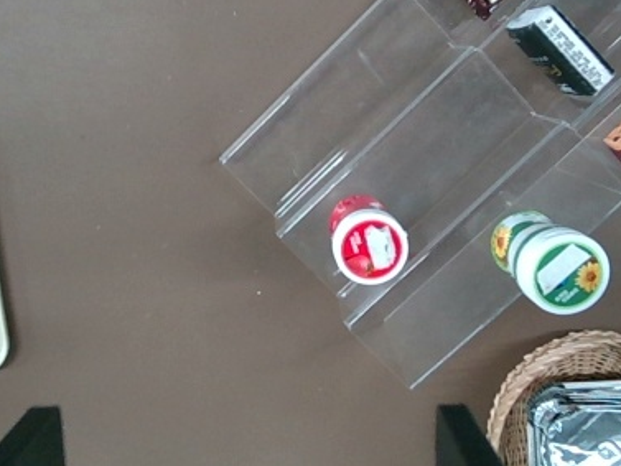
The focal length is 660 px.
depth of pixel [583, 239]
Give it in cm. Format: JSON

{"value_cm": 38.4}

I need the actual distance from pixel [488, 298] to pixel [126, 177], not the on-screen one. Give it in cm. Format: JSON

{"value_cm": 35.3}

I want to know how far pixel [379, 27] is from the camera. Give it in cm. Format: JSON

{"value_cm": 58.0}

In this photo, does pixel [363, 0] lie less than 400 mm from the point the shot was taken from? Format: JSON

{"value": false}

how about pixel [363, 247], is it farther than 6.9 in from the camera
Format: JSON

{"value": true}

